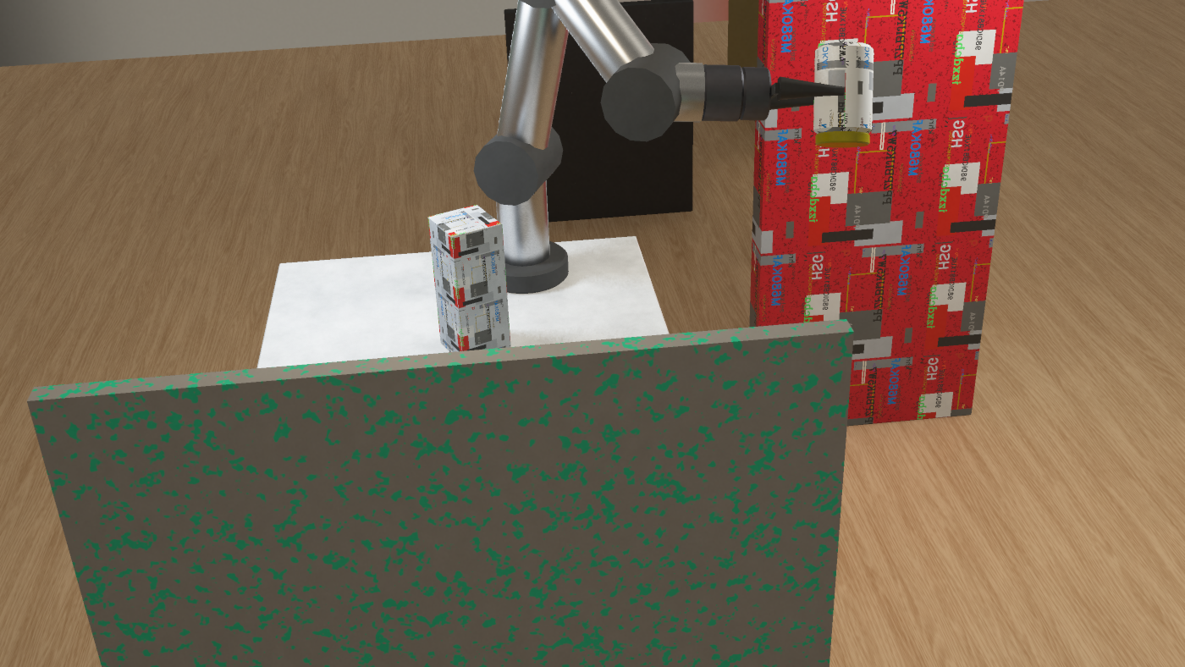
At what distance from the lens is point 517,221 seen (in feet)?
6.53

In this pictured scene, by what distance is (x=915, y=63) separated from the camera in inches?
106.07

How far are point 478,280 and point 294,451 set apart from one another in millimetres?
817

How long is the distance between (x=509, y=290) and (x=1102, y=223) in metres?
2.67

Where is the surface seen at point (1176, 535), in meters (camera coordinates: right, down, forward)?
(1.205, 0.416, 2.718)

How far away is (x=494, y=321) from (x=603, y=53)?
1.289 feet

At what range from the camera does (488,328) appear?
182.8 cm

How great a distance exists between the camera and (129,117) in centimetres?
521.6

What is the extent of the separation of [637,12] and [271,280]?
1.34 meters

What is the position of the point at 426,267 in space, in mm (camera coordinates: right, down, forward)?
(-267, -107, 2114)

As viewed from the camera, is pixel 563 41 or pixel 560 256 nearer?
pixel 563 41

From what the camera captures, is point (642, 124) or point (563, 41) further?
point (563, 41)

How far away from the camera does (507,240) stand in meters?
2.01

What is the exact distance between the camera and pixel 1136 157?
4515 mm

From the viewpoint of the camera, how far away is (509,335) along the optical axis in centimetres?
185.0

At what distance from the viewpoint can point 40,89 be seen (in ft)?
18.26

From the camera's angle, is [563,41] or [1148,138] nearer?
[563,41]

